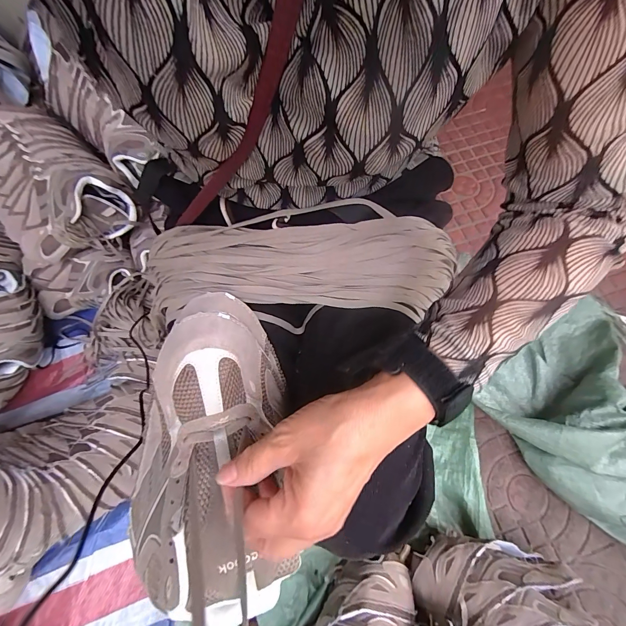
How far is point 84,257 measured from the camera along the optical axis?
2.266ft

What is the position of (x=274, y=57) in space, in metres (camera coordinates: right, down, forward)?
(-0.021, -0.136, 0.170)

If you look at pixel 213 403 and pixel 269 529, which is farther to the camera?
pixel 213 403

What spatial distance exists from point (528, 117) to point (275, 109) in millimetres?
150

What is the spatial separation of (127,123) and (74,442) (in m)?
0.583

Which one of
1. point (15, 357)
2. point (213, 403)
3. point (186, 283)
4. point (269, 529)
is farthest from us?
point (15, 357)

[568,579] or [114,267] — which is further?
[114,267]

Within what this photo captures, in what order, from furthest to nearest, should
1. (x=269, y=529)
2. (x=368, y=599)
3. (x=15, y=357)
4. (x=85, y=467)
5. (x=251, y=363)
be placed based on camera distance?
(x=15, y=357) > (x=85, y=467) > (x=368, y=599) > (x=251, y=363) > (x=269, y=529)

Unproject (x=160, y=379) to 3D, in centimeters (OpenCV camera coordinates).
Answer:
(-13.1, 5.7, 27.5)

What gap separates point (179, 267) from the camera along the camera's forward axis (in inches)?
13.21

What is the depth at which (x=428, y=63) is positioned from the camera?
0.155 meters

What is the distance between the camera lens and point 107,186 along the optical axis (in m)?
0.573

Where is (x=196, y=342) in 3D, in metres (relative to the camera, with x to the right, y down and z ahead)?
(-0.096, 0.024, 0.265)

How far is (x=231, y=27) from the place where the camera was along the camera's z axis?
15.2cm

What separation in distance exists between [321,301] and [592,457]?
2.106 feet

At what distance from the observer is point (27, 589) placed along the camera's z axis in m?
0.608

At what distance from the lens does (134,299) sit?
0.634 m

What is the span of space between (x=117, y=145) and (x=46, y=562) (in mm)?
797

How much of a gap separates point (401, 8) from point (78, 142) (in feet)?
2.592

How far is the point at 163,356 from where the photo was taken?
27.3 centimetres

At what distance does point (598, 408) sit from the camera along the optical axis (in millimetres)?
625

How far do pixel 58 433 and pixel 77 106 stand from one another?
63.5 cm

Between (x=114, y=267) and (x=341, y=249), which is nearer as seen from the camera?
(x=341, y=249)
